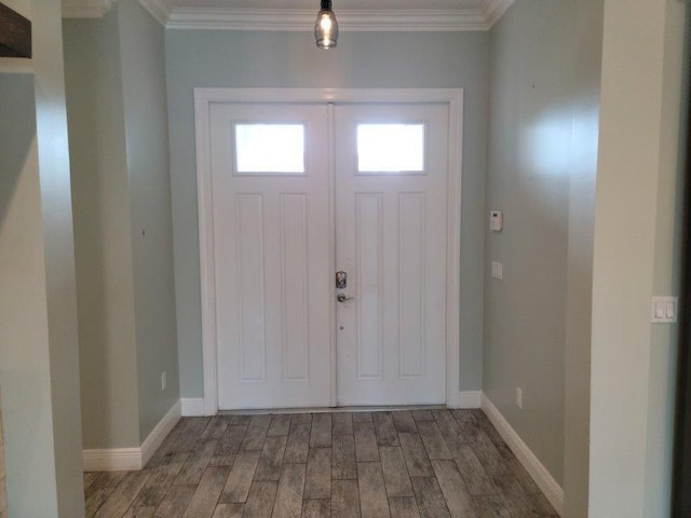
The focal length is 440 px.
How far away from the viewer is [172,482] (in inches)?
96.7

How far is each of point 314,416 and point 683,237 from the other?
253cm

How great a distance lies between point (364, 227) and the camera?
3277mm

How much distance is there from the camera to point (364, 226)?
10.8 feet

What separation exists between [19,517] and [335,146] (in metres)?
2.64

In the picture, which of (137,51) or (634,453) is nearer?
(634,453)

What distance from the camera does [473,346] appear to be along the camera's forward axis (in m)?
3.32

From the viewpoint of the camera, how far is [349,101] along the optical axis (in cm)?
318

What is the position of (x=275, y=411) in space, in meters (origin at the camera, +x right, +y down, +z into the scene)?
(-0.53, 1.16, 3.33)

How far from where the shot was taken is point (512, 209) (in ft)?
9.01

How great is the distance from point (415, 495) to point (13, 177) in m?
2.28

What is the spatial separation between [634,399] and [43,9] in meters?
2.52

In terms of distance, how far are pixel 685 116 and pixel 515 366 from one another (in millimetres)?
1635

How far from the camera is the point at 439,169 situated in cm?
326

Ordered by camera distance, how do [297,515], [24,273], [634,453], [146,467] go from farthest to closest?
1. [146,467]
2. [297,515]
3. [634,453]
4. [24,273]

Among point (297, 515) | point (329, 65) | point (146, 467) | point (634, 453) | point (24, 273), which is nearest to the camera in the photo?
point (24, 273)

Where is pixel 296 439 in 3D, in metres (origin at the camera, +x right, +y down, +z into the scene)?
(-0.33, 1.21, 2.93)

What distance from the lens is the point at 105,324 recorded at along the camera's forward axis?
253 cm

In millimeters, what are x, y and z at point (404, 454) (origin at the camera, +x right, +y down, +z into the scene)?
(365, 1216, 2725)

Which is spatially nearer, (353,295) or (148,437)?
(148,437)

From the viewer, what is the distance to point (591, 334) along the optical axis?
166 cm

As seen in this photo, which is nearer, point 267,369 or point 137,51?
point 137,51

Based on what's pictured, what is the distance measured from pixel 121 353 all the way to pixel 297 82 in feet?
6.98
